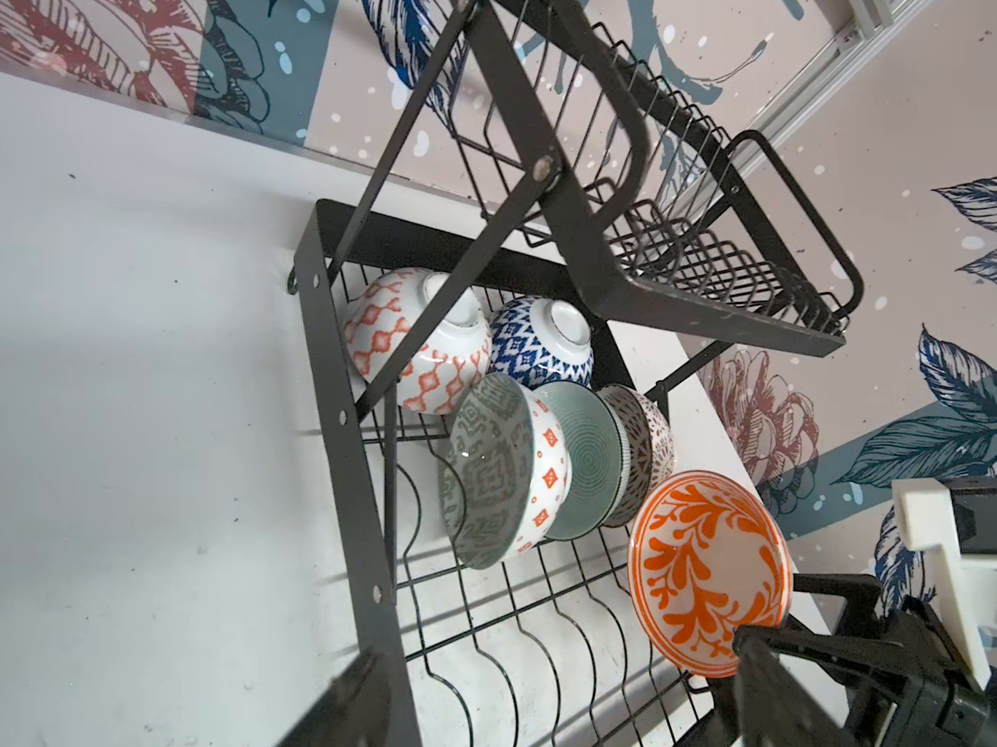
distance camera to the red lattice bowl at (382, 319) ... 0.329 metres
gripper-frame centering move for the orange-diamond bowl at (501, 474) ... 0.037 metres left; 0.094 metres down
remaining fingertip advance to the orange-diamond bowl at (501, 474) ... 0.185 metres
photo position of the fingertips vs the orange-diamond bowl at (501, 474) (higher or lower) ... lower
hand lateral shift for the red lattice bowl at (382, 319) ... 0.121 metres left
